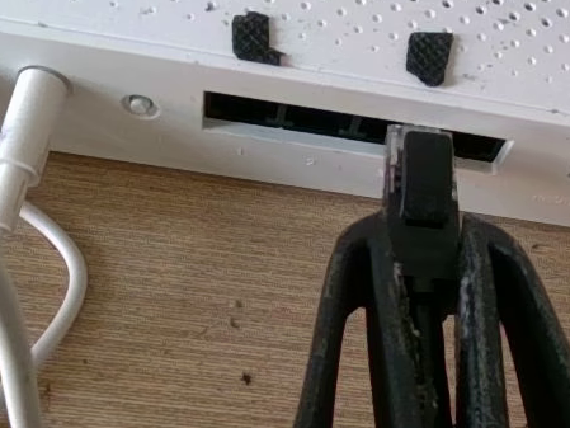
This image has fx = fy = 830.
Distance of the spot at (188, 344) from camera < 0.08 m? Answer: Nope.
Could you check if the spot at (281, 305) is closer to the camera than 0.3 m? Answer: Yep.
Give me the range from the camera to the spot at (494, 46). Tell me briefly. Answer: The camera depth at the spot at (494, 46) is 0.146 m.
